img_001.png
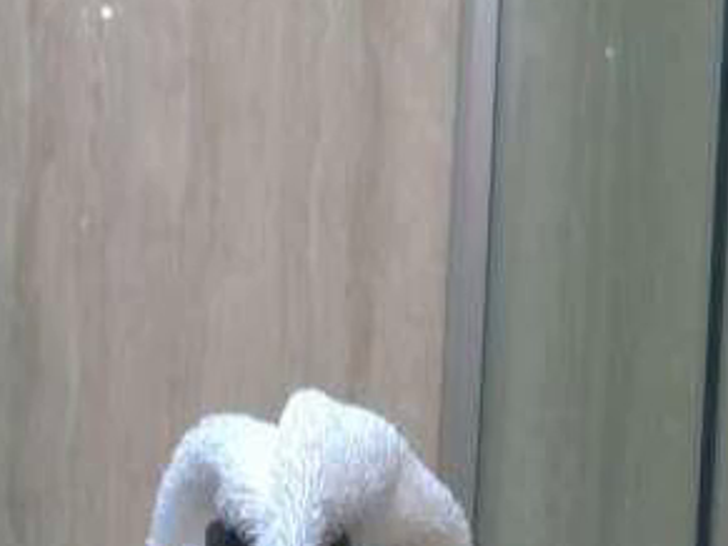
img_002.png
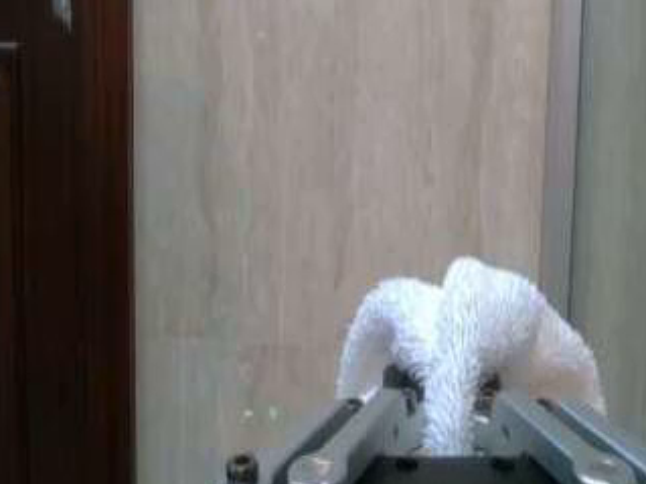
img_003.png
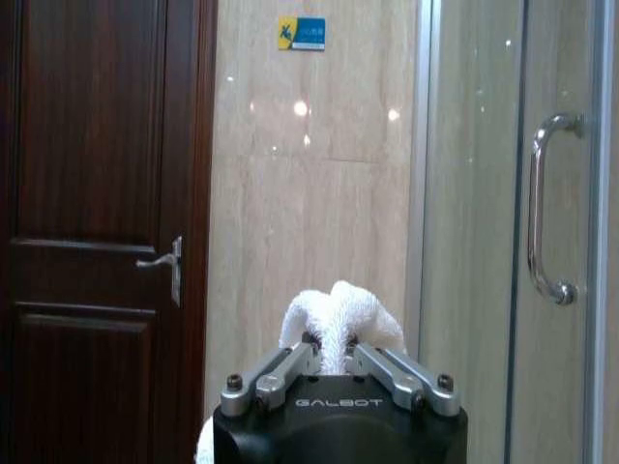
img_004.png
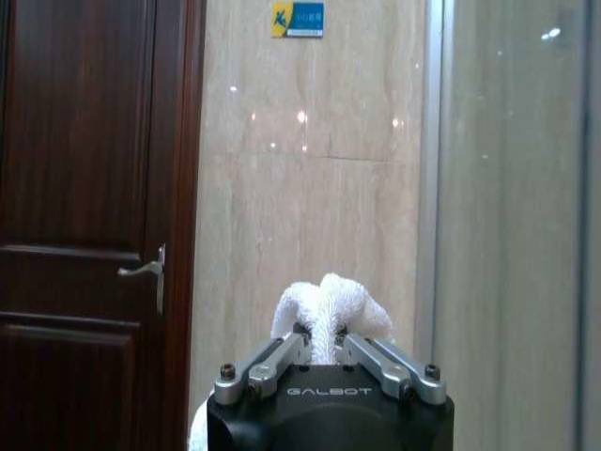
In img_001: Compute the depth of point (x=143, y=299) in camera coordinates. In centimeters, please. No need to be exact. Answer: That's 76 cm.
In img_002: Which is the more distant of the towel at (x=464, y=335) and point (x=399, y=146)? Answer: It would be point (x=399, y=146).
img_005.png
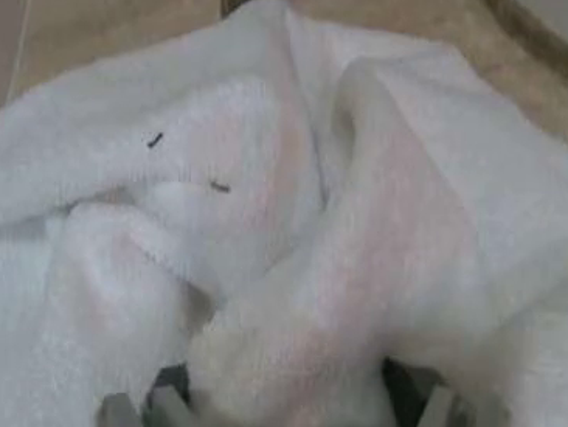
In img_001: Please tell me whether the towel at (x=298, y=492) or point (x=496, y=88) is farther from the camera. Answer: Point (x=496, y=88), I'd say.
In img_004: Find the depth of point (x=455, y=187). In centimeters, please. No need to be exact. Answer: It's 63 cm away.
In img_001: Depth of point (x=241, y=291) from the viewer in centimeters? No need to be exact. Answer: Estimated at 78 cm.
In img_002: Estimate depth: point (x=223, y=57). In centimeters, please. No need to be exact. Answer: It's 78 cm away.
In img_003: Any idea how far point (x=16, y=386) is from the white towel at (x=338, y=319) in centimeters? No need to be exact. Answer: approx 115 cm
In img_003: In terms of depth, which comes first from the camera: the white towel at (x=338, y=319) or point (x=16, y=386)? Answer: Looks like the white towel at (x=338, y=319).
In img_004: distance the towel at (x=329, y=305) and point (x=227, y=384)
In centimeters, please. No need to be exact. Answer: roughly 8 cm
